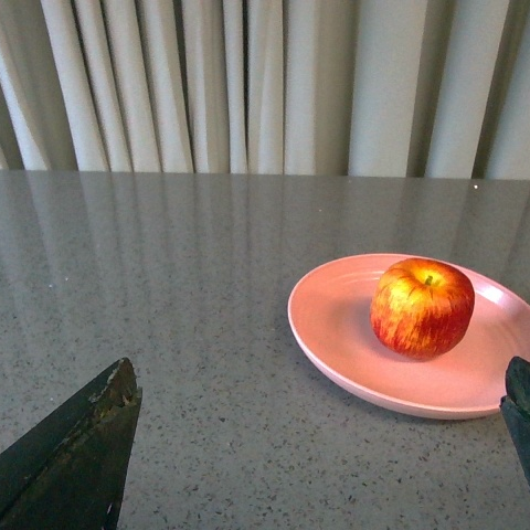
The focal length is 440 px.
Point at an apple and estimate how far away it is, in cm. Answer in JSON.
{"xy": [422, 306], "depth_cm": 29.2}
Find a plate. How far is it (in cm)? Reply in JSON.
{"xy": [458, 385], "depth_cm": 30.5}
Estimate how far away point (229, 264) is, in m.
0.46
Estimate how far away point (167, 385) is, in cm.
30.6
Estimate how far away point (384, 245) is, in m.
0.51
